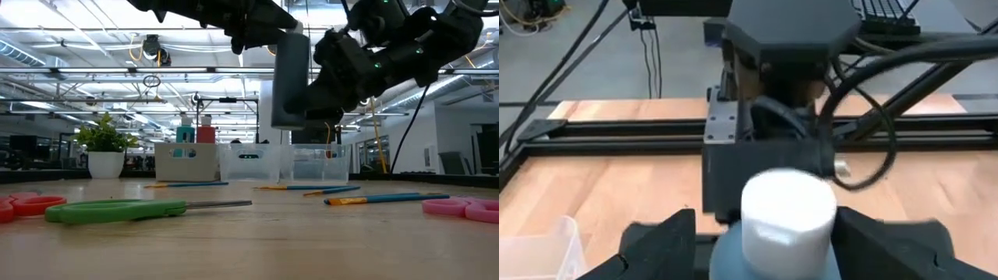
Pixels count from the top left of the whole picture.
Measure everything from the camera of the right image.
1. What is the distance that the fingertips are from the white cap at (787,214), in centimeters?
1.5
